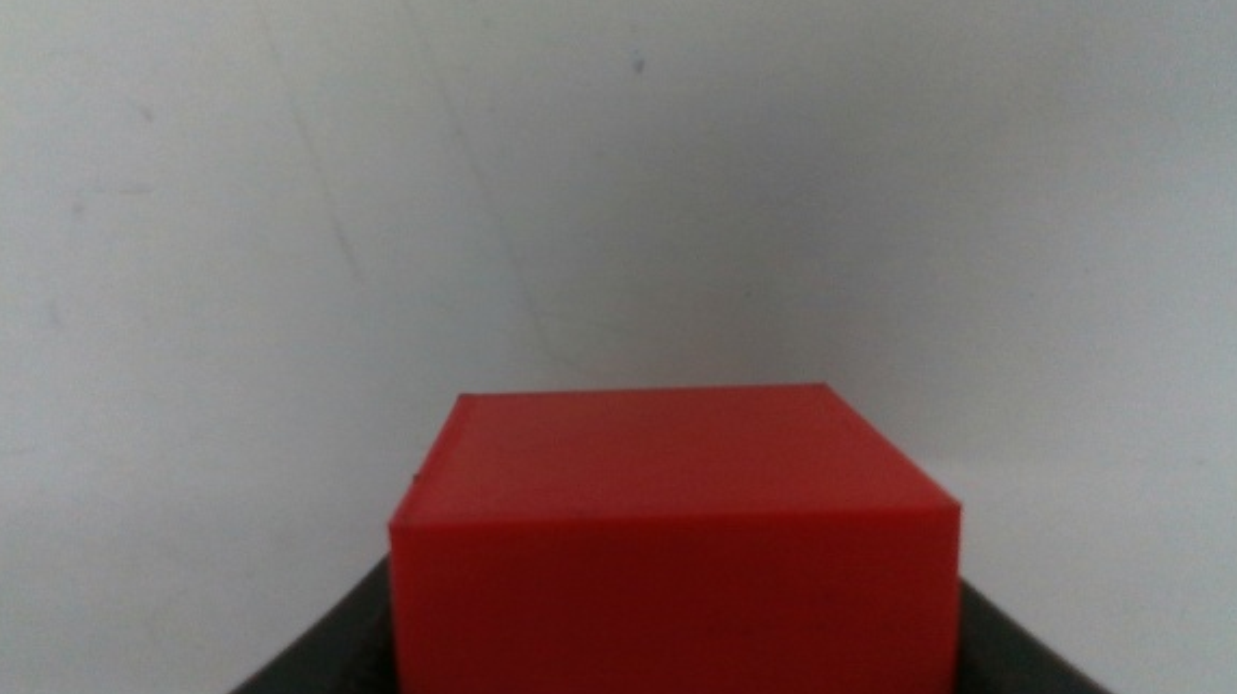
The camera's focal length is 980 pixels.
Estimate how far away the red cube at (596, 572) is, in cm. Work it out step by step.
Physical size ≈ 5.1 cm
Edges: (392, 572), (956, 572)
Size in pixels = 956 - 392 = 564 px
Distance = focal length * physical size / size in pixels = 980 * 5.1 / 564 = 8.9 cm
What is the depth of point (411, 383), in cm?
17.0
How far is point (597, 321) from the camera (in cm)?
16.9
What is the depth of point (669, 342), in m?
0.170
